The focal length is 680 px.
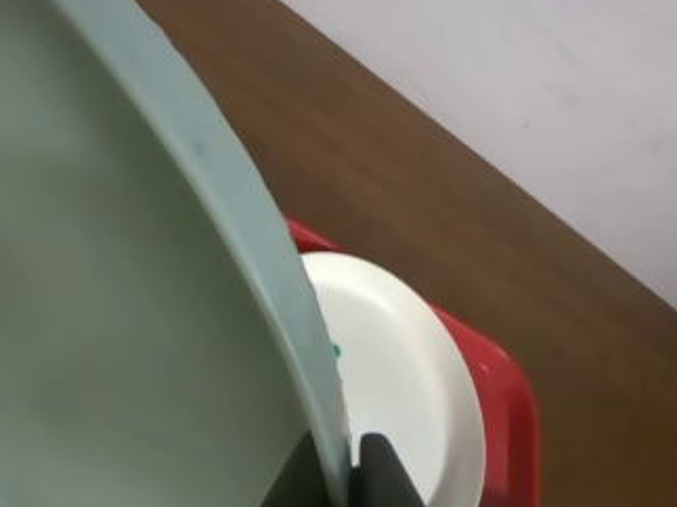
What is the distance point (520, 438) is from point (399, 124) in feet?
0.87

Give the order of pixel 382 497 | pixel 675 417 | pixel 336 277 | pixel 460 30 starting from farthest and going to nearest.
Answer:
pixel 675 417 → pixel 460 30 → pixel 336 277 → pixel 382 497

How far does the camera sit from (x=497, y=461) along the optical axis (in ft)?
1.52

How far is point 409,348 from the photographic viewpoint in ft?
1.46

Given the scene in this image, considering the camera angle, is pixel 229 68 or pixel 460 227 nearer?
pixel 229 68

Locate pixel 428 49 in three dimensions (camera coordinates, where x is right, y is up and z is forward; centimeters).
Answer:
(7.5, 16.9, 55.3)

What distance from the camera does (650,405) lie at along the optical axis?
615mm

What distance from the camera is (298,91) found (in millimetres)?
510

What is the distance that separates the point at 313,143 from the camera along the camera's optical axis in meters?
0.49

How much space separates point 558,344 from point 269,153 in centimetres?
29.2

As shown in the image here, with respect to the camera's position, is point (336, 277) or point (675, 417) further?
point (675, 417)

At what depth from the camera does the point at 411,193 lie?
538mm

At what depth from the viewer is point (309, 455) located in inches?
3.28

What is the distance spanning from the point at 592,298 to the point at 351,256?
0.29m

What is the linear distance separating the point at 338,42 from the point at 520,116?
0.17 metres

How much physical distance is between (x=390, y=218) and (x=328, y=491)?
439mm

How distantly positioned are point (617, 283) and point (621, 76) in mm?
228

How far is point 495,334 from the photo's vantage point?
1.727 ft

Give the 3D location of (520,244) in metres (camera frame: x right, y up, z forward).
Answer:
(0.162, 0.009, 0.603)

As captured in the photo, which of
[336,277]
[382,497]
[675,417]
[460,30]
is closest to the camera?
[382,497]

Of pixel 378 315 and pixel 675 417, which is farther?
pixel 675 417

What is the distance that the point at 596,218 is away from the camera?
2.149 feet

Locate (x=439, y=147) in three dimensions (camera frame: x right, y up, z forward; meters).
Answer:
(0.088, 0.093, 0.590)
